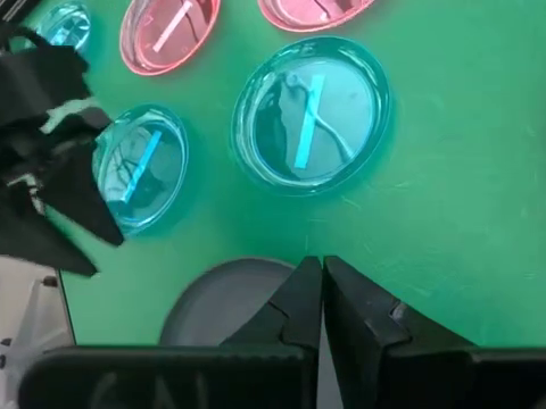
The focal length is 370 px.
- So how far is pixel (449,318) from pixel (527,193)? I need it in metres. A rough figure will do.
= 0.10
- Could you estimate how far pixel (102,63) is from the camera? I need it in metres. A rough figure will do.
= 0.52
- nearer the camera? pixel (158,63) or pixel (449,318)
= pixel (449,318)
